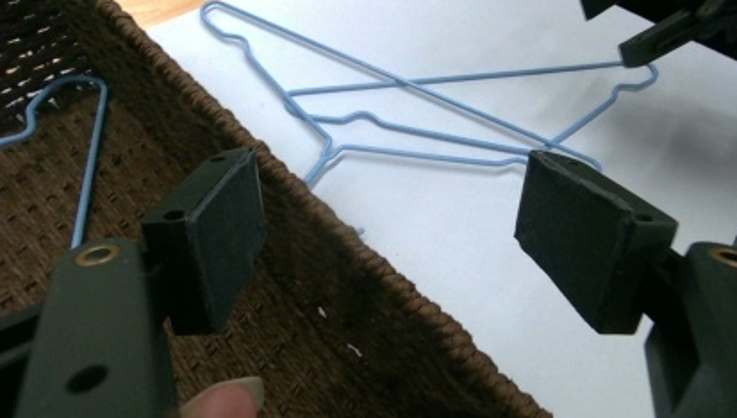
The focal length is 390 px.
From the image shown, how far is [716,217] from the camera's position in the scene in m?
0.316

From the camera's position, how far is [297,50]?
36.6 cm

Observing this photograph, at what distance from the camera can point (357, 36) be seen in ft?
1.275

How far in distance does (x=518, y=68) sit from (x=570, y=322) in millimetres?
258

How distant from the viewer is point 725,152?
35.9 cm

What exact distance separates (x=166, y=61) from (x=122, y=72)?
9.1 centimetres

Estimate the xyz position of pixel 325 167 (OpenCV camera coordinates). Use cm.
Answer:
(-3.3, -3.2, 29.7)

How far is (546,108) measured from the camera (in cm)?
36.5

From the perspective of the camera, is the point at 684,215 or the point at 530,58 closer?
the point at 684,215

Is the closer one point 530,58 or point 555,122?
point 555,122

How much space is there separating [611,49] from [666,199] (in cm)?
20.3

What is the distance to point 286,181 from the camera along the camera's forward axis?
0.144 meters

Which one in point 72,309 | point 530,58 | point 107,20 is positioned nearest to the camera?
point 72,309

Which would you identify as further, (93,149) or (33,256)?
(93,149)

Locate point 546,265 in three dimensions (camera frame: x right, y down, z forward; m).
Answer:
(0.047, 0.015, 0.100)

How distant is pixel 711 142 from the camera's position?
36.5cm

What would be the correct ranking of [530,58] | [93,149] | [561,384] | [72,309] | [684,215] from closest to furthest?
1. [72,309]
2. [561,384]
3. [93,149]
4. [684,215]
5. [530,58]

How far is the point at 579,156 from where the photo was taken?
334mm

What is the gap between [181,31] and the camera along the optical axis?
36.2cm

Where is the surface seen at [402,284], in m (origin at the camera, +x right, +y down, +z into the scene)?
(0.011, 0.024, 0.125)

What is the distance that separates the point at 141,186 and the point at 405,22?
306mm

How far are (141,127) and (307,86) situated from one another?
136mm

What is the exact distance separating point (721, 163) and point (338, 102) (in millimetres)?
353
